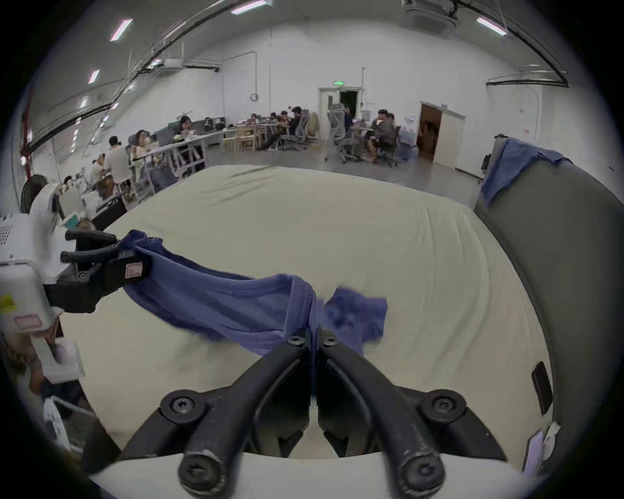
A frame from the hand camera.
Prompt: Can you estimate how far point column 340, row 128 is from point column 267, row 183?
a: 147.3 centimeters b: 604.1 centimeters c: 298.3 centimeters d: 72.8 centimeters
Response: c

Prompt: Need the closer of point column 267, row 183 and point column 421, row 104 to the camera.
a: point column 267, row 183 b: point column 421, row 104
Response: a

Prompt: From the camera, how far is point column 474, row 259?
a: 48.3 centimeters b: 31.9 centimeters
Response: a

Prompt: Next, the distance between point column 421, row 104 and point column 311, row 211.
a: 331.8 centimeters b: 689.3 centimeters
Response: b

Prompt: How far away does point column 422, row 124 sit from the point where this was shot?
a: 461.1 centimeters b: 256.4 centimeters c: 142.6 centimeters
Response: a

